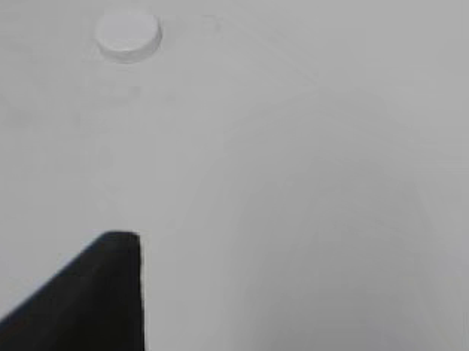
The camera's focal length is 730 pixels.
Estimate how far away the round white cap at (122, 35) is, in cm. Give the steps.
Real size ~ 3.8 cm
Opposite edges: (96, 35), (160, 35)
Size in pixels = 160 - 96 = 64 px
Depth = focal length * real size / size in pixels = 730 * 3.8 / 64 = 43.3 cm
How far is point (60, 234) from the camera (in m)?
0.365
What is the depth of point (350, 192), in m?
0.385
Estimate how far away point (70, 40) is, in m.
0.439
